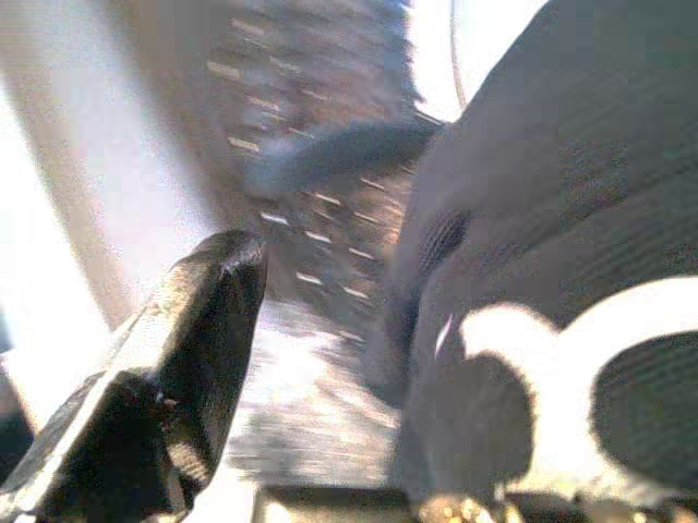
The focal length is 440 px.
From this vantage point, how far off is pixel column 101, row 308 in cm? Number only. 19.9
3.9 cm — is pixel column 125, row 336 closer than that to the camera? No
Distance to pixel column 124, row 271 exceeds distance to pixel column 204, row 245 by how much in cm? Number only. 12.6
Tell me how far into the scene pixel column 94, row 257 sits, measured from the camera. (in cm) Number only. 20.2
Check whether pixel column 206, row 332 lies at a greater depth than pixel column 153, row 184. No
